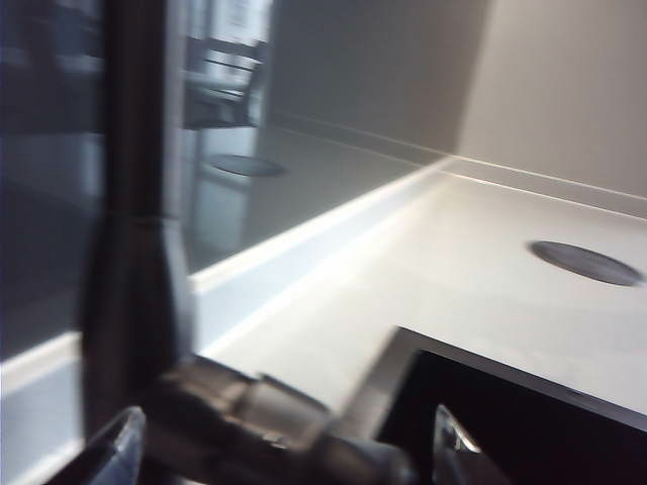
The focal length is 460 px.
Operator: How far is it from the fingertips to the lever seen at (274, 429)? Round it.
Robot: Estimated at 5cm.
